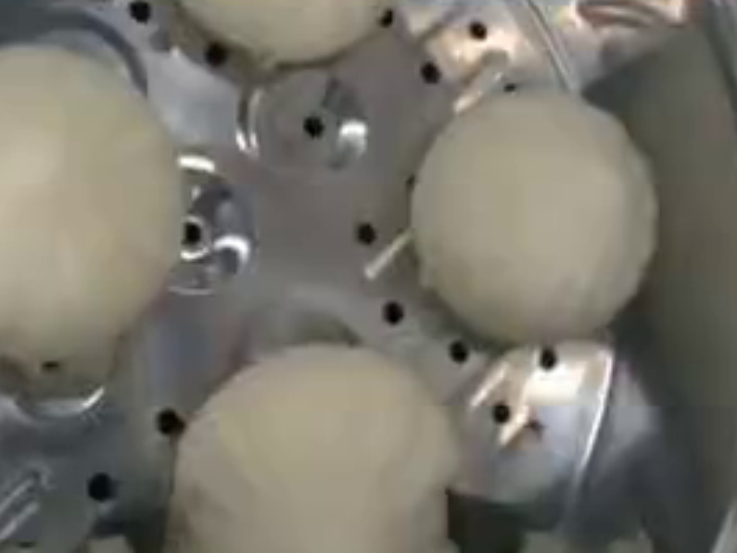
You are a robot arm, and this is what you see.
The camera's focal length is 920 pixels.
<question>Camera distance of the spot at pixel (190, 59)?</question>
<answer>19.4 centimetres, roughly.</answer>
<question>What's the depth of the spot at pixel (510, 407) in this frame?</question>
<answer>About 20.8 centimetres.</answer>
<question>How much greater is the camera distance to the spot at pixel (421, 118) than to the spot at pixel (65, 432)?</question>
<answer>Around 3.4 centimetres, I think.</answer>
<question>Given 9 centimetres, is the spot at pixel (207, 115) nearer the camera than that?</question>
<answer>Nope.</answer>
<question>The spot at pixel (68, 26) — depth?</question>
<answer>I'd say 18.7 centimetres.</answer>
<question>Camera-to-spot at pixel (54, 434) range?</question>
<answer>The camera is 17.5 centimetres from the spot at pixel (54, 434).</answer>
